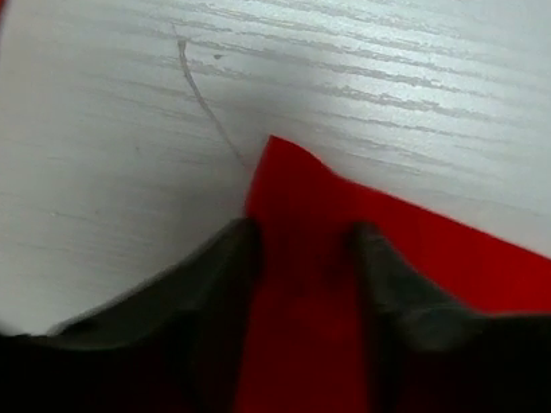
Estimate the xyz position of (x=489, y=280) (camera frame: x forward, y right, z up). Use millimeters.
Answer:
(151, 63, -22)

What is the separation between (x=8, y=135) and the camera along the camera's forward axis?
0.494ft

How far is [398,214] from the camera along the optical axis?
15.0cm

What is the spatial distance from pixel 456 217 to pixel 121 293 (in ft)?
0.331

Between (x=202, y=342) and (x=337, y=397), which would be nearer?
(x=202, y=342)

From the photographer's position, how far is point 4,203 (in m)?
0.155

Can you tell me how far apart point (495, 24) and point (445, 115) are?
0.095ft

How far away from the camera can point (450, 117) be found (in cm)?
14.7

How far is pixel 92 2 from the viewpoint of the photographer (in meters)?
0.143

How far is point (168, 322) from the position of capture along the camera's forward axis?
0.268ft

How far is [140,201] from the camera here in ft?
0.505

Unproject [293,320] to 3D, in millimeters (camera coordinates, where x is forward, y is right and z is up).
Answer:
(153, 5, -32)

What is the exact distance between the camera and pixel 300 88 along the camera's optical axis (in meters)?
0.147

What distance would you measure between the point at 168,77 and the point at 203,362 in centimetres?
8.2

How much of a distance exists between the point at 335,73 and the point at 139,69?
0.054 metres

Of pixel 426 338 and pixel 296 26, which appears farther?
pixel 296 26

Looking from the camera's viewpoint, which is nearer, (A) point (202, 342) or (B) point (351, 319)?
(A) point (202, 342)

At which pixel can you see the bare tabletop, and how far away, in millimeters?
(467,7), 141 millimeters
